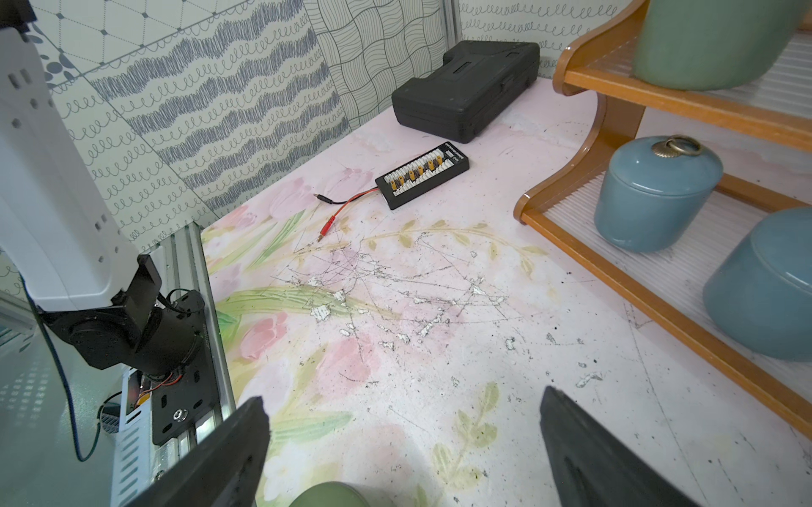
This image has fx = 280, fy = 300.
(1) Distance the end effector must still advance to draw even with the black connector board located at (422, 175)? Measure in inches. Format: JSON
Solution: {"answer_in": 15.2}
